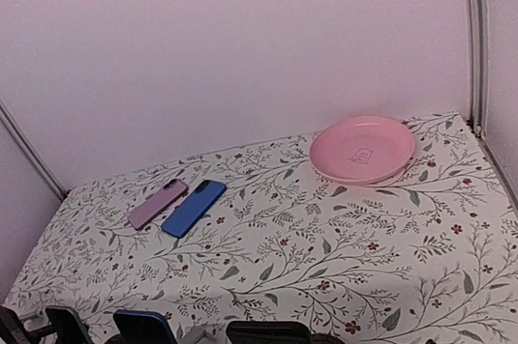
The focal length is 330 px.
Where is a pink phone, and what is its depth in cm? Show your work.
Pixel: (162, 199)
Edge pixels: (130, 224), (182, 181)
Span in the image = √((182 - 130)² + (224 - 181)²) = 67 px
Actual span ≈ 14.8 cm
Depth = focal length · actual span / span in the image = 330 · 14.8 / 67 = 72.9 cm
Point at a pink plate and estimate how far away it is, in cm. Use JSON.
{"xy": [361, 151], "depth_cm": 60.4}
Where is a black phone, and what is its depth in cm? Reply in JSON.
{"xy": [74, 335], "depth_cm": 35.5}
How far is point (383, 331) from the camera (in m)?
0.36
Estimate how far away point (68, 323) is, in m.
0.35
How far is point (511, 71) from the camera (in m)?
0.41
